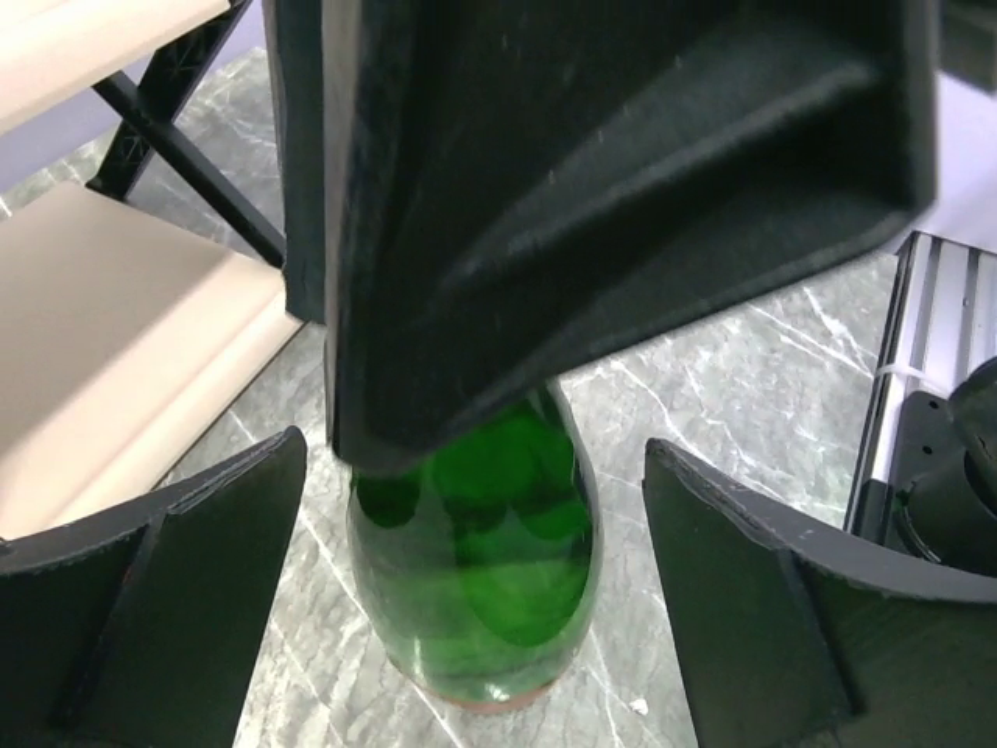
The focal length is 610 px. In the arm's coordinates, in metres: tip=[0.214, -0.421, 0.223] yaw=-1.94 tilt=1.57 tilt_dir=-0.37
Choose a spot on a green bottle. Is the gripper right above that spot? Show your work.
Green bottle: pixel (475, 549)
Spot straight below the gripper: (472, 671)
Offset right in the picture: about 0.002 m
Offset up in the picture: about -0.027 m, ignoring height (the point only appears above the landing spot because of the viewpoint)
Picture right, in the arm's axes = (cos(yaw), sin(yaw)) = (cos(-1.94), sin(-1.94)) = (-0.361, -0.933)
Picture up, in the arm's axes = (-sin(yaw), cos(yaw)) = (0.933, -0.361)
Move = offset right * picture right + offset up * picture up = 0.002 * (-0.361, -0.933) + (-0.027) * (0.933, -0.361) = (-0.026, 0.008) m
New position = tip + move = (0.214, -0.421) + (-0.026, 0.008) = (0.188, -0.413) m
Length of the move = sqrt((-0.026)^2 + 0.008^2) = 0.027 m
Lined up (within 0.02 m)? 0.027 >= 0.02, so no
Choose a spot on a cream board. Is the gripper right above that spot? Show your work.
Cream board: pixel (136, 326)
Spot straight below the gripper: (472, 671)
Offset right in the picture: about -0.233 m
Offset up in the picture: about 0.199 m
Picture right, in the arm's axes = (cos(yaw), sin(yaw)) = (cos(-1.94), sin(-1.94)) = (-0.361, -0.933)
Picture up, in the arm's axes = (-sin(yaw), cos(yaw)) = (0.933, -0.361)
Move = offset right * picture right + offset up * picture up = -0.233 * (-0.361, -0.933) + 0.199 * (0.933, -0.361) = (0.270, 0.146) m
New position = tip + move = (0.214, -0.421) + (0.270, 0.146) = (0.484, -0.275) m
Length of the move = sqrt(0.270^2 + 0.146^2) = 0.307 m
Lined up (within 0.02 m)? 0.307 >= 0.02, so no
